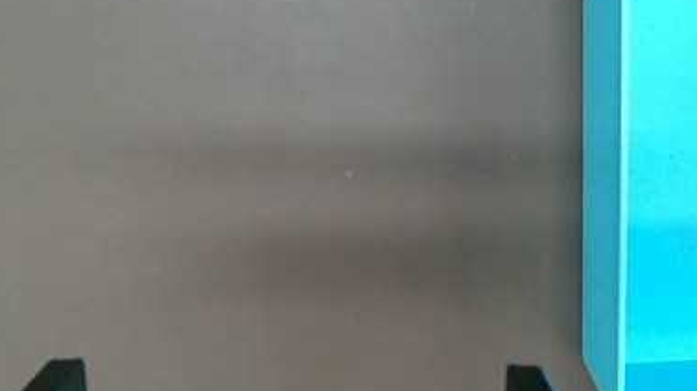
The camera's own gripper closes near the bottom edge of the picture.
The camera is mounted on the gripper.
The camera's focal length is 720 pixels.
L/R of the turquoise bin near (600, 194) w.r.t. gripper: right
